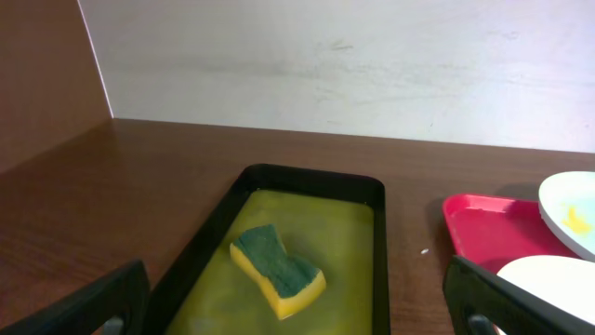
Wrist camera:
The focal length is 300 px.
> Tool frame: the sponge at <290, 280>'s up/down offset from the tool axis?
Down 13.7 cm
